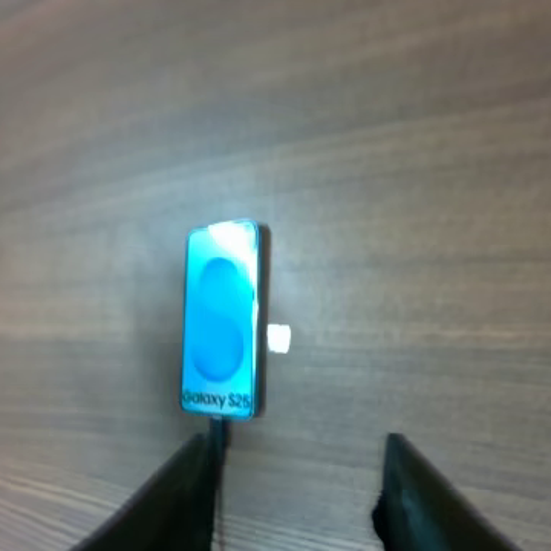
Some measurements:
How much length does the phone have (inches)? Answer in a sentence. Judging from the image, the phone is about 5.7 in long.
If I'm looking through this camera, how far away is the phone (inches)? Answer in a sentence. The distance between the lens and the phone is 14.5 in.
